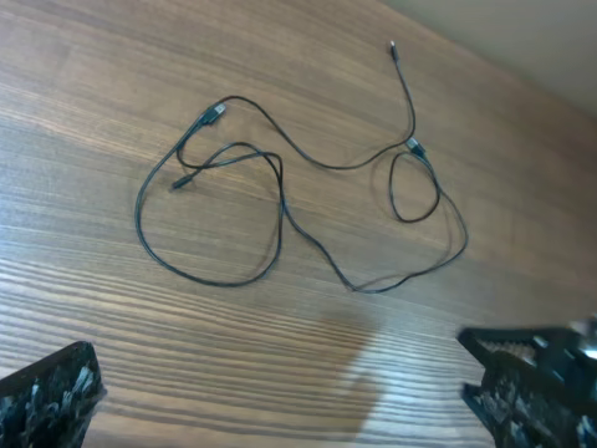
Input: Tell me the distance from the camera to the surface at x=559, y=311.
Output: 62.9 centimetres
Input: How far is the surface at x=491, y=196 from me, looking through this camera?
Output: 62.9 centimetres
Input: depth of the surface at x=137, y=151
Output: 40.9 centimetres
